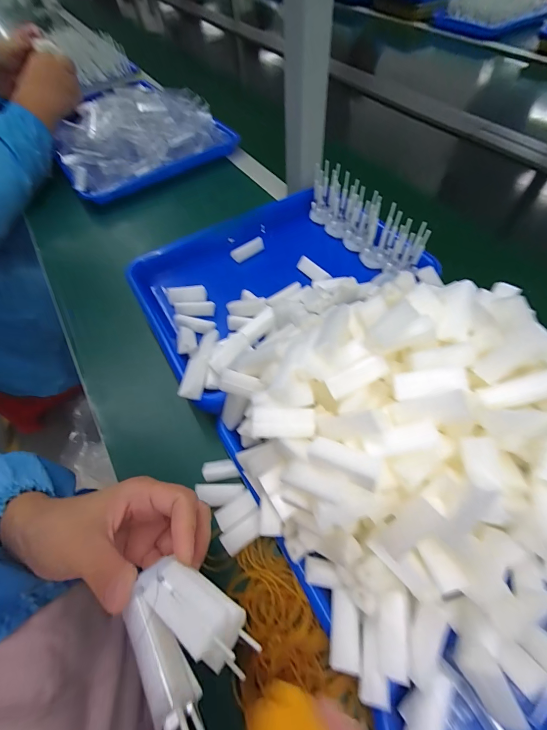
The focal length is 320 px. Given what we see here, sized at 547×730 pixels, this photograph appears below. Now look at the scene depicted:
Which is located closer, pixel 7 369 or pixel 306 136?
pixel 306 136

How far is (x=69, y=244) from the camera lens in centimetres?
60.1

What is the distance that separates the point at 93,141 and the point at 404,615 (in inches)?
33.08

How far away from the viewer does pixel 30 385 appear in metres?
0.940

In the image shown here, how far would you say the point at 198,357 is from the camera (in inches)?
12.82

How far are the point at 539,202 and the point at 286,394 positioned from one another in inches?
50.33

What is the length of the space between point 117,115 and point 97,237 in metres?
0.260

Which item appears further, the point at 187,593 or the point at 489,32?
the point at 489,32

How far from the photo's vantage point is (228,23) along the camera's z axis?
1310 mm

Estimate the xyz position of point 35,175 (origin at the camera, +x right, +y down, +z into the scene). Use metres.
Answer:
(-0.473, -0.378, 0.629)

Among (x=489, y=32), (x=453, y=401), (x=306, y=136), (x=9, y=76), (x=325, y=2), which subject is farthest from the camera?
(x=489, y=32)

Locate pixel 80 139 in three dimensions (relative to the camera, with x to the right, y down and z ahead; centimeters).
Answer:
(-37.0, -43.2, 60.6)

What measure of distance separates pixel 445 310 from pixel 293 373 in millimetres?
131

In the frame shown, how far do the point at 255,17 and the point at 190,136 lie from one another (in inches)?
75.18

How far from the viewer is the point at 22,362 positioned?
86.8cm

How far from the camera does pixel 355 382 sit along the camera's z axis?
0.228m

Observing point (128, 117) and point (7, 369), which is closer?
point (128, 117)

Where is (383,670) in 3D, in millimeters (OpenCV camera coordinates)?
(71, 197, 204)

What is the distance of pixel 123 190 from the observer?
0.595 m

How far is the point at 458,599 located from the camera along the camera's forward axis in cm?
22.0

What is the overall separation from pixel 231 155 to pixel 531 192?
0.980 m

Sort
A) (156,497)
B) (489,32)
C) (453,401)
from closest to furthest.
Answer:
(453,401)
(156,497)
(489,32)

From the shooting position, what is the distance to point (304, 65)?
375 millimetres
